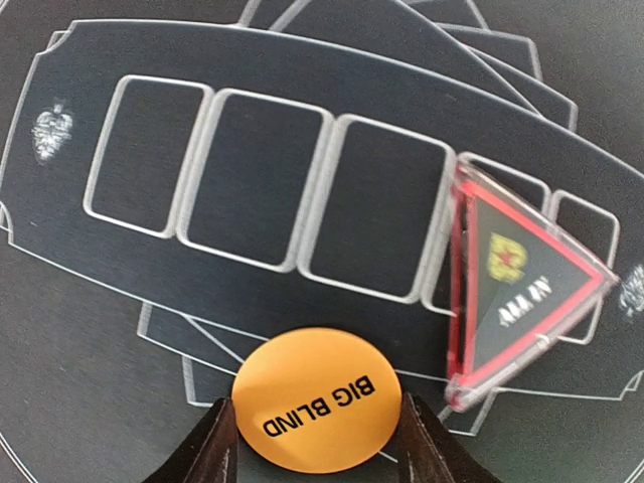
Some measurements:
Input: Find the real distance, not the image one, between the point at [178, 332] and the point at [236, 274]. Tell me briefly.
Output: From the point at [178, 332] to the point at [236, 274] it is 0.026m.
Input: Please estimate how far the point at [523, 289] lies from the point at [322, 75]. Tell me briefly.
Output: From the point at [523, 289] to the point at [322, 75] it is 0.084m.
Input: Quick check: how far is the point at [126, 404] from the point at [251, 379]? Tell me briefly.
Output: The segment joining the point at [126, 404] and the point at [251, 379] has a length of 0.049m.
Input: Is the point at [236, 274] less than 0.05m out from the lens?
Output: No.
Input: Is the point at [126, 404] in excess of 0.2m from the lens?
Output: No.
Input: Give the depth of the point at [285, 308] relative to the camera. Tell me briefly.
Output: In camera coordinates, the point at [285, 308] has a depth of 0.094m.
